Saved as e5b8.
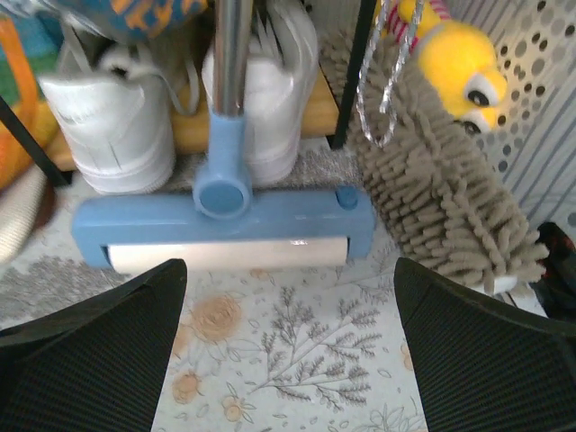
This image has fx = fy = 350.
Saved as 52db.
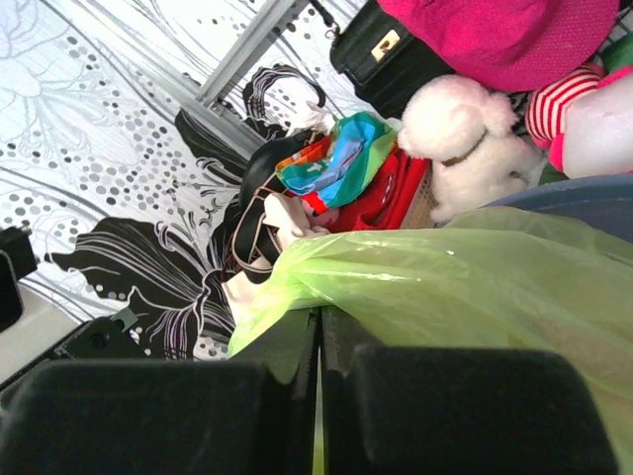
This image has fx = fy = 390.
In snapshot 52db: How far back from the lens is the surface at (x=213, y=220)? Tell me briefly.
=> The surface at (x=213, y=220) sits 79.3 centimeters from the camera.
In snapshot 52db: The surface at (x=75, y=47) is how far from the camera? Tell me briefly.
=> From the lens, the surface at (x=75, y=47) is about 68.2 centimeters away.
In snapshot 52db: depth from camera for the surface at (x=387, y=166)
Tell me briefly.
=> The surface at (x=387, y=166) lies at roughly 62.5 centimeters from the camera.
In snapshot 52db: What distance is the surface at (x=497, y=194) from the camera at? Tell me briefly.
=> Along the camera's viewing axis, the surface at (x=497, y=194) is 55.0 centimeters out.
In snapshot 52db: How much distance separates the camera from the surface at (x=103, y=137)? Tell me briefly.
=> Along the camera's viewing axis, the surface at (x=103, y=137) is 68.4 centimeters out.
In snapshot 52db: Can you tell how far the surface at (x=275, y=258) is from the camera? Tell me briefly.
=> Looking through the camera, the surface at (x=275, y=258) is about 70.4 centimeters away.
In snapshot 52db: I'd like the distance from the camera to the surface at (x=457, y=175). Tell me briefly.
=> Relative to the camera, the surface at (x=457, y=175) sits at a depth of 54.5 centimeters.
